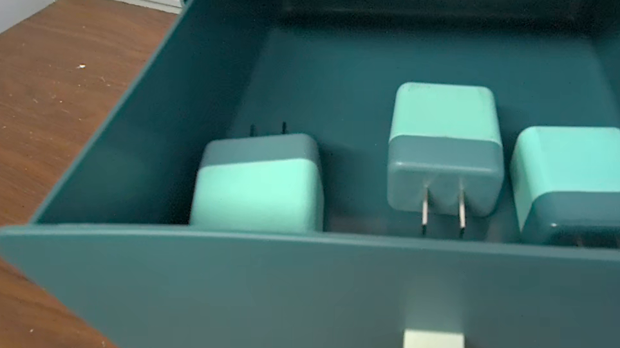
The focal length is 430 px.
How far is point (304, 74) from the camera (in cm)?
21.2
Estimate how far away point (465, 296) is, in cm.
9.7
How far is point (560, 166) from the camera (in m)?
0.151
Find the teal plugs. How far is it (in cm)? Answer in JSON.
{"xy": [445, 145], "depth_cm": 15.4}
